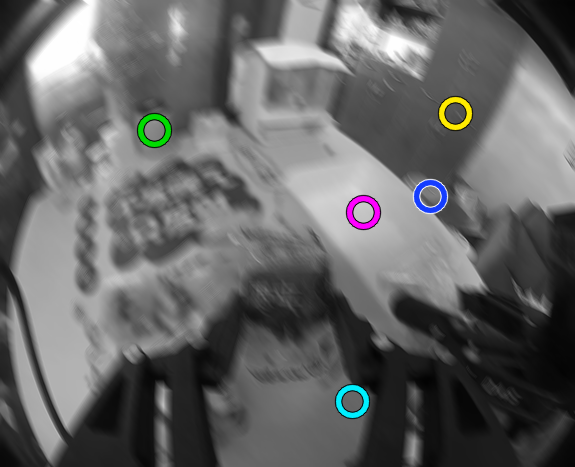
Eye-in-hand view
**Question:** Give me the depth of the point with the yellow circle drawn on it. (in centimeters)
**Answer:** In this image, the depth of the point with the yellow circle drawn on it is roughly 108.0 cm.

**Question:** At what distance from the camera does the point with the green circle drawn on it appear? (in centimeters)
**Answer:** The distance between the lens and the point with the green circle drawn on it is 43.5 cm.

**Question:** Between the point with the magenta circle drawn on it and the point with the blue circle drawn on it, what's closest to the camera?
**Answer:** Weighing the point with the magenta circle drawn on it against the point with the blue circle drawn on it for camera distance, the nearer is the point with the magenta circle drawn on it.

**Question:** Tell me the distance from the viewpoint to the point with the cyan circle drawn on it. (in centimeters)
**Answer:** The estimated depth of the point with the cyan circle drawn on it from the camera is 25.3 cm.

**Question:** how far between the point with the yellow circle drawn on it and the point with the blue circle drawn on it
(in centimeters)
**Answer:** Taking depth into account, the point with the yellow circle drawn on it and the point with the blue circle drawn on it are 75.9 cm apart.

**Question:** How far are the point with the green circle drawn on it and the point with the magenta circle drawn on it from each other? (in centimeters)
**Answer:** A string stretched from the point with the green circle drawn on it to the point with the magenta circle drawn on it would measure 55.7 cm.

